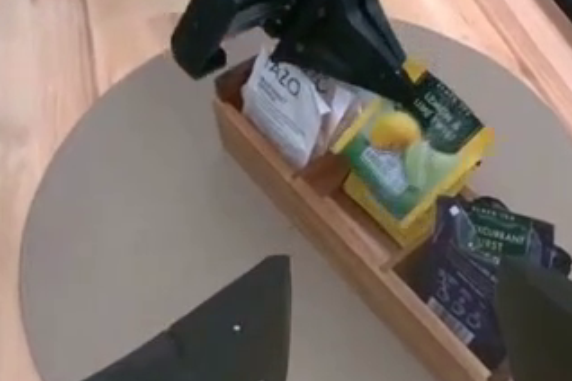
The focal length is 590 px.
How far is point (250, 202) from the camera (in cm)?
38.9
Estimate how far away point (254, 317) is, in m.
0.08
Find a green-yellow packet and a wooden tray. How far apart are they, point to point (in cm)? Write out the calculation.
Green-yellow packet: at (409, 144), depth ≈ 32.8 cm
Wooden tray: at (317, 239), depth ≈ 35.8 cm
Gap in the image plane ≈ 7.7 cm
Depth gap = 35.8 − 32.8 = 3.0 cm
Straight-line distance = √(gap in the image plane² + depth gap²) = √(7.7² + 3.0²) = 8.3 cm
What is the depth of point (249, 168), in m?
0.39
